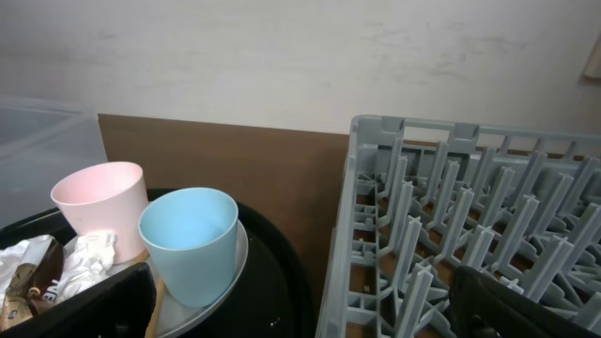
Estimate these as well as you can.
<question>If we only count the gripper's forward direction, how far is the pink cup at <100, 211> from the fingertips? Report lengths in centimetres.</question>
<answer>Approximately 15.2 centimetres.</answer>
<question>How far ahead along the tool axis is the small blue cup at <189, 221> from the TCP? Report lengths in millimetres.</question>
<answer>Around 160 millimetres to go.</answer>
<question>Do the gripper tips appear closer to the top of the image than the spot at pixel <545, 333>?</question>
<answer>Yes.</answer>
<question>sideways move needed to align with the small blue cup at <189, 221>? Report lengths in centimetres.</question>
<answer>Estimate: 10.0 centimetres left.</answer>
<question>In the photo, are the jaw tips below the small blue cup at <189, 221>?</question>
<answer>Yes.</answer>
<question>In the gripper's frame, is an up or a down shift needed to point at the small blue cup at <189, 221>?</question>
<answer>It's down.</answer>
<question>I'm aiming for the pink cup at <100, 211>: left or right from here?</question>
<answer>Hmm, left.</answer>
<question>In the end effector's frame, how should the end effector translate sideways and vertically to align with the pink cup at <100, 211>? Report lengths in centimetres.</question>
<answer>The gripper should go 17.3 centimetres left and 7.3 centimetres down.</answer>
